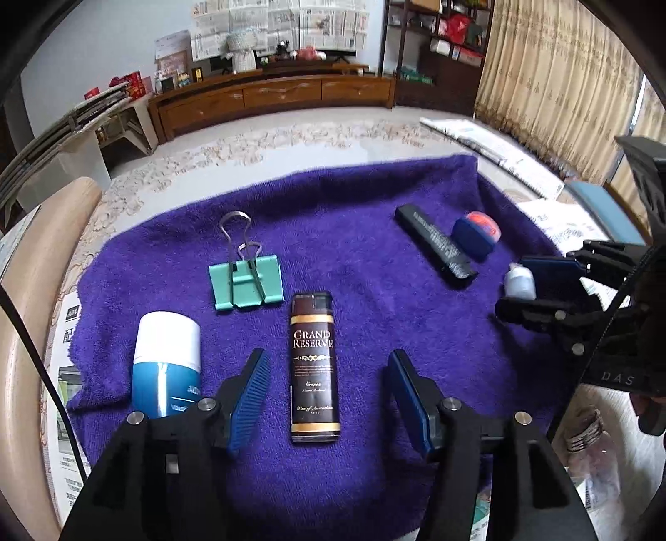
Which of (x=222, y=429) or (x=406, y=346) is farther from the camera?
(x=406, y=346)

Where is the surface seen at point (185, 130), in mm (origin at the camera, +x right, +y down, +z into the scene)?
(-1021, -1128, 1345)

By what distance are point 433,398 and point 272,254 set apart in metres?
0.133

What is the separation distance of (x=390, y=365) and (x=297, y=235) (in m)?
0.111

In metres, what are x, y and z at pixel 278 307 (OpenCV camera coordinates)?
(-0.029, 0.010, 0.145)

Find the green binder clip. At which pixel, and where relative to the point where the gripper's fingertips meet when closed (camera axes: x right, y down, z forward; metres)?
(247, 282), offset (-0.046, -0.039, 0.009)

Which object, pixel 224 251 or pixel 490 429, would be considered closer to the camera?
pixel 490 429

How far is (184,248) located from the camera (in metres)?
0.158

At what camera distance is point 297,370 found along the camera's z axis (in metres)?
0.116

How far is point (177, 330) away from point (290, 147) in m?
0.260

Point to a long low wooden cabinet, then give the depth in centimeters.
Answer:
(274, 93), 135.7 centimeters

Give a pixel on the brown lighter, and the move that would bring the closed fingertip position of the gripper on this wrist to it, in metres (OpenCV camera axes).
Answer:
(313,371), offset (-0.007, 0.003, -0.015)

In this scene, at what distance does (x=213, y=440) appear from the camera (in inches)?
2.39

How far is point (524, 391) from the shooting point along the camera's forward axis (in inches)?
4.52

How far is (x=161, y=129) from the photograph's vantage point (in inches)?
48.62

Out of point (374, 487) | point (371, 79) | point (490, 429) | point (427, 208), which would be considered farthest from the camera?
point (371, 79)

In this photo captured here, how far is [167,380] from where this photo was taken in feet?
0.294

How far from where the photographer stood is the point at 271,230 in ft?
0.589

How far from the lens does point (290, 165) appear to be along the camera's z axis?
250 millimetres

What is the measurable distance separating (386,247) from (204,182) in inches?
8.02
